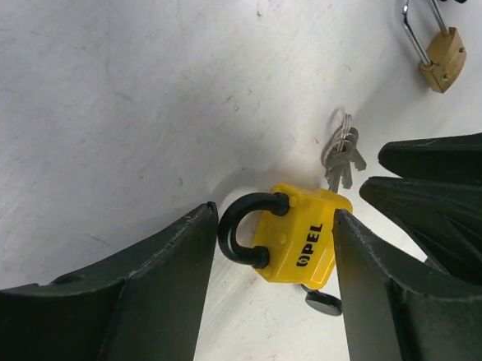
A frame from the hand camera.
the yellow padlock at pixel (307, 237) sideways correction	0.6 inches right.
the yellow padlock at pixel (307, 237) camera depth	6.4 inches.
